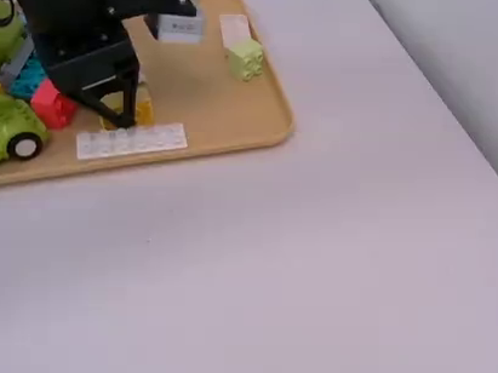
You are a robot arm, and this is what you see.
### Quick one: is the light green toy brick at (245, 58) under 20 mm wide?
nope

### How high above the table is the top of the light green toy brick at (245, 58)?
34 mm

